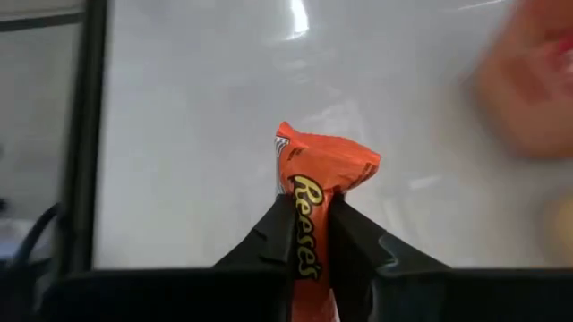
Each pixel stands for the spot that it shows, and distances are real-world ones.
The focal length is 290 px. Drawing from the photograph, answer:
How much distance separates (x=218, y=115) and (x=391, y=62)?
14.3 cm

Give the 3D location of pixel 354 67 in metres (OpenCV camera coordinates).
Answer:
(0.055, -0.074, 0.231)

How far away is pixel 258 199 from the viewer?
188mm

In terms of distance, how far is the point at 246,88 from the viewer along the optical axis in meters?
0.223

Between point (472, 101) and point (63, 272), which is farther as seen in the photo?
point (472, 101)

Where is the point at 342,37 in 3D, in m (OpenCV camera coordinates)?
(0.047, -0.104, 0.244)

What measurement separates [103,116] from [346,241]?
0.207 meters

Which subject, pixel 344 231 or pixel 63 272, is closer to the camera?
pixel 344 231

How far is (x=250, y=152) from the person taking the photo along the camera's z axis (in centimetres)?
20.1

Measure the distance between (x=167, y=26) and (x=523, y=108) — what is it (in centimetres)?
26.9

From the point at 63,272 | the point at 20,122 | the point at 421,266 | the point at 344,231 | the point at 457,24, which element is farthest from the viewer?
the point at 457,24

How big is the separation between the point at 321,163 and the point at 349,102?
0.461ft

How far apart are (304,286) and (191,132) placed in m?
0.152

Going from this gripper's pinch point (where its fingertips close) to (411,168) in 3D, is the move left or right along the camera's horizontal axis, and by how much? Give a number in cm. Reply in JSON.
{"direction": "right", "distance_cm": 7.4}

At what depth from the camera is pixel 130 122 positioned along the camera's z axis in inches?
8.26

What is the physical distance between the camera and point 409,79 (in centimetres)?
22.7

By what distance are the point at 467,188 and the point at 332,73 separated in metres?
0.126

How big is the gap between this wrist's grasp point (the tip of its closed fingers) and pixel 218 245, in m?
0.091

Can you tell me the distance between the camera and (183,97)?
0.718ft

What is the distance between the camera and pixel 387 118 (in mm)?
213

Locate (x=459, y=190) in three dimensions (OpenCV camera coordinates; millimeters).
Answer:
(114, 19, 191)

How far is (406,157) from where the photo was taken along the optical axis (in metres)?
0.200

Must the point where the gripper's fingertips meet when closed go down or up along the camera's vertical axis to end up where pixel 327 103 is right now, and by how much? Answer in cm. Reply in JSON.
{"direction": "up", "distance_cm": 6.1}

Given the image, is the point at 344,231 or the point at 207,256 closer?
the point at 344,231

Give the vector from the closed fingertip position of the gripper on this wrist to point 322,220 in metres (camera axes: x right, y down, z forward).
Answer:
(0.000, -0.001, -0.023)

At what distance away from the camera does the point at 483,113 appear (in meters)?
0.214

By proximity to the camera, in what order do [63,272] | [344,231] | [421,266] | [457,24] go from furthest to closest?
[457,24] > [63,272] > [344,231] > [421,266]
